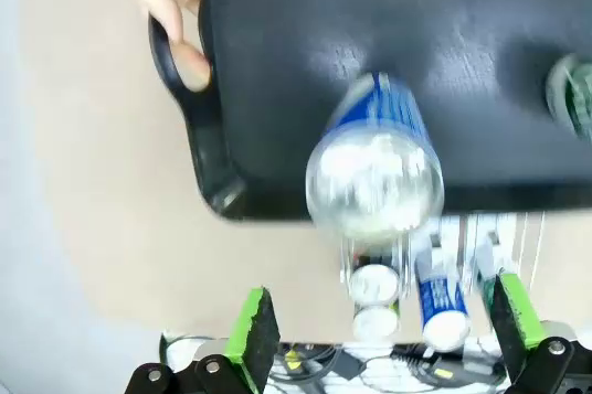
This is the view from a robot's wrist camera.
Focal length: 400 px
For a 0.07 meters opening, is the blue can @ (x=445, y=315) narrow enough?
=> yes
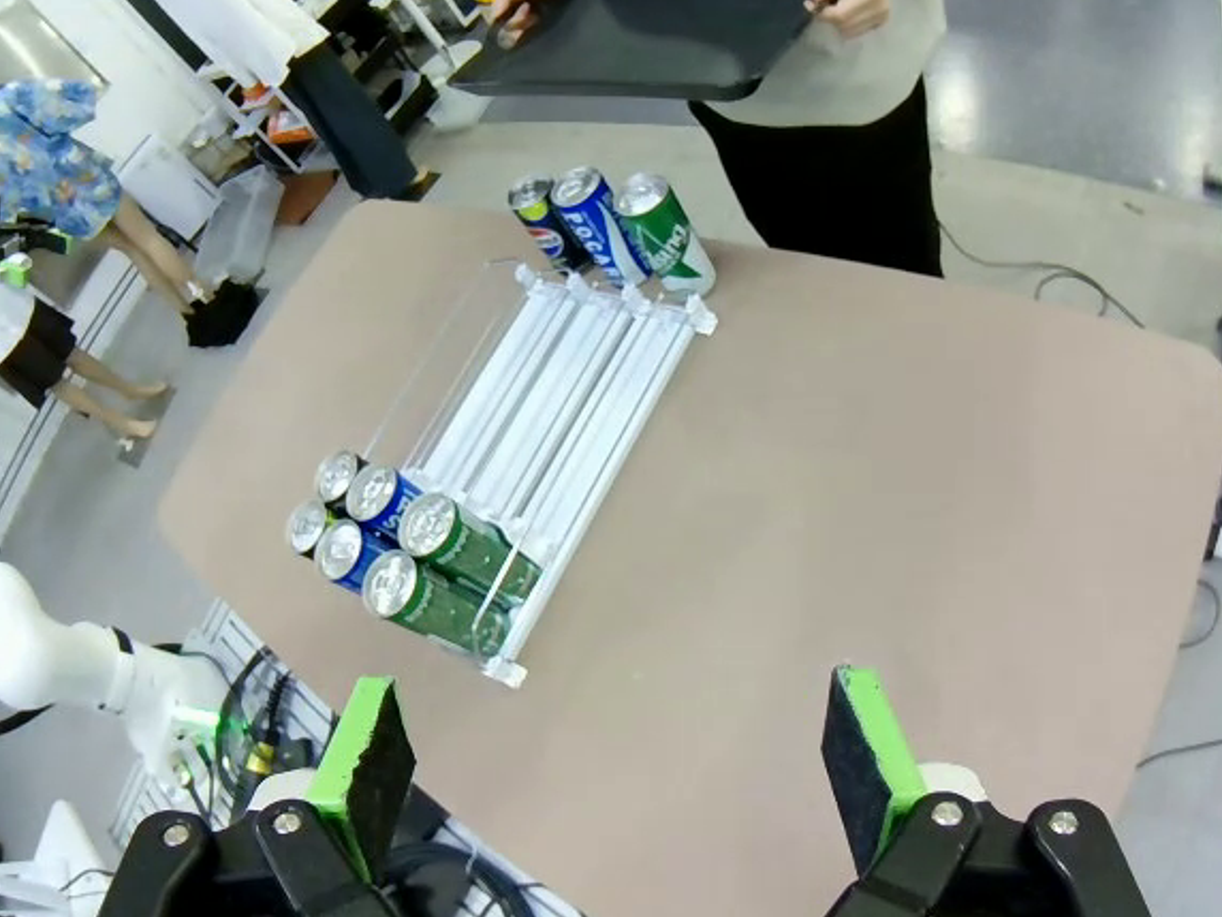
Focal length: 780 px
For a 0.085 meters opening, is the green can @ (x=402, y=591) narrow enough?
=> yes
